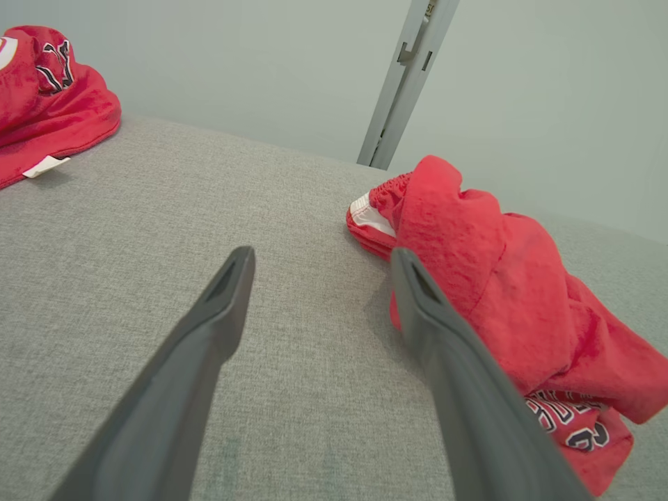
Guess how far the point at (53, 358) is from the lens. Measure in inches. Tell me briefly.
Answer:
Approximately 6.2 inches.
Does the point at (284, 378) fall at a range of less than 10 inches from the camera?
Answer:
Yes
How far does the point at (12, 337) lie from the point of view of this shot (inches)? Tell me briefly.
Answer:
Maybe 6.2 inches.
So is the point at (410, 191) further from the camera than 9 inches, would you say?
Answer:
No
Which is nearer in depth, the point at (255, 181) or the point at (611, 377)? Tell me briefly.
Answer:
Closer: the point at (611, 377)
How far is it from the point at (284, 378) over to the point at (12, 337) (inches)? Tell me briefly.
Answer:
It's about 5.5 inches.
